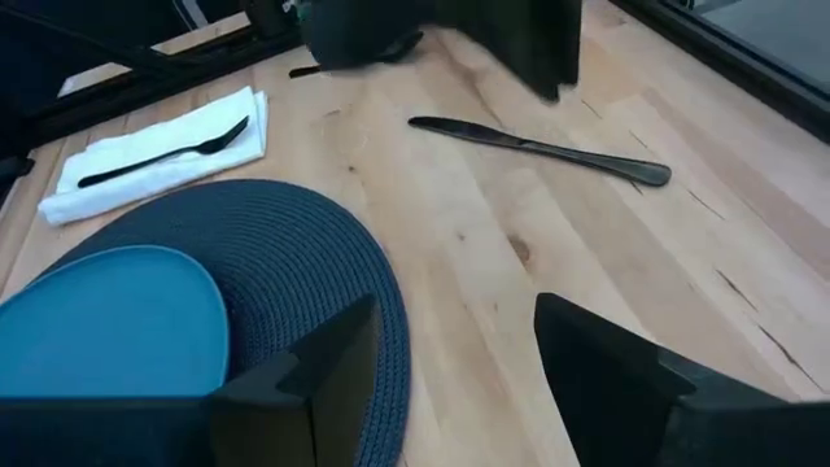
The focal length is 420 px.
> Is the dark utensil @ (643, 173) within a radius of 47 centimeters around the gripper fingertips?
Yes
